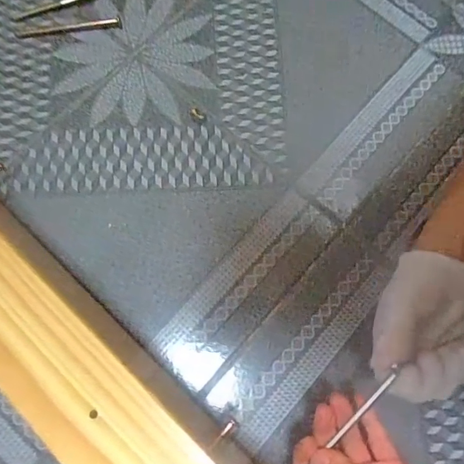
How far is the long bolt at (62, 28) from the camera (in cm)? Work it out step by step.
Edge pixels: (15, 34), (121, 22)
True size ≈ 12.1 cm
Size in pixels = √((121 - 15)² + (34 - 22)²) = 107 px
Focal length ≈ 440 px
Distance from the camera = focal length · true size / size in pixels = 440 · 12.1 / 107 = 49.8 cm
